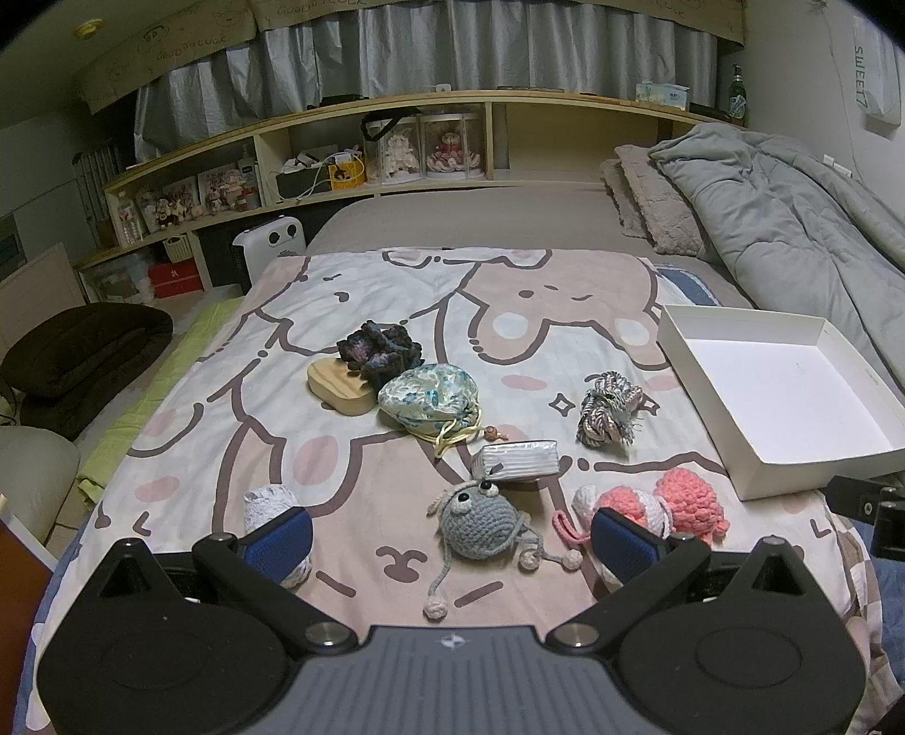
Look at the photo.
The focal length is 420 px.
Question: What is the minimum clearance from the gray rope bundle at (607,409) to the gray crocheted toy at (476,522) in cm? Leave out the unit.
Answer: 11

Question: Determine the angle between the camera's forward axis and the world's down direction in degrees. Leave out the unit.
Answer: 55

